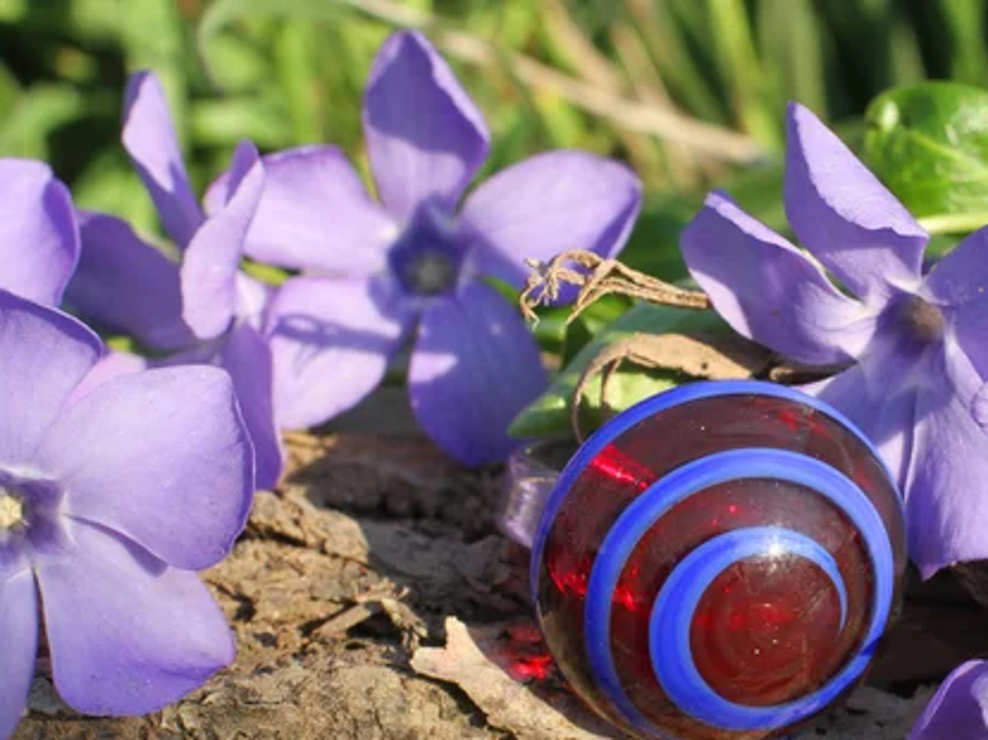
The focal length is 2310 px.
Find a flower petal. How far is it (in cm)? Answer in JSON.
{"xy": [986, 476], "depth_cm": 14.3}
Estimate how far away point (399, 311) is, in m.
0.17
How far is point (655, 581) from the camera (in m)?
0.13
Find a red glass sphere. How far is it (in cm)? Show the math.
Position in the image: (719, 564)
Edges: (576, 688), (862, 440)
Apparent span = √((862 − 576)² + (688 − 440)²) = 379 px
Real span ≈ 2.2 cm
Depth = focal length × real span / apparent span = 2310 × 2.2 / 379 = 13.4 cm
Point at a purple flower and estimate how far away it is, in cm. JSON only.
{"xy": [912, 344], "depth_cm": 14.8}
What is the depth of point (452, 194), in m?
0.17
